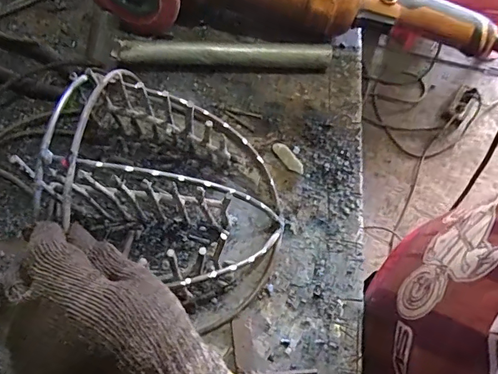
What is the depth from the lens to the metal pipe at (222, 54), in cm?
44.7
